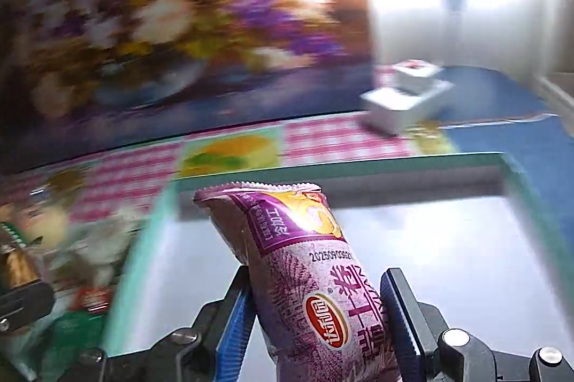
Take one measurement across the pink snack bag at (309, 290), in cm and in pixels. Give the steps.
Physical span ≈ 3.5 cm
Opposite edges: (257, 310), (362, 271)
Span in pixels = sqrt((362 - 257)^2 + (310 - 271)^2) = 112 px
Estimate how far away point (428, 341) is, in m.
0.073
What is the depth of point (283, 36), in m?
0.338
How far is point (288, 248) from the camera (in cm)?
9.9
